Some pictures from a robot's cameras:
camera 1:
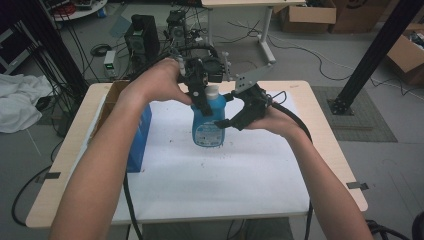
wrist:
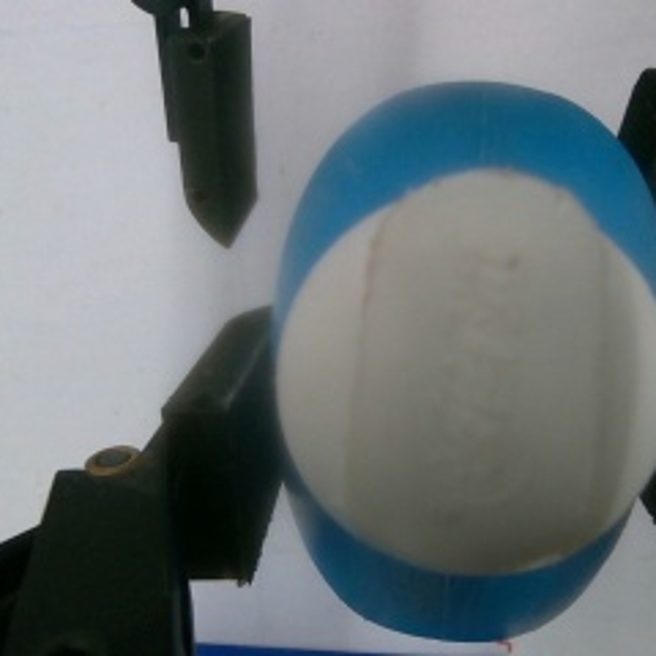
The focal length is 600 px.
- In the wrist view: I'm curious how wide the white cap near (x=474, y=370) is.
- 4.3 centimeters.
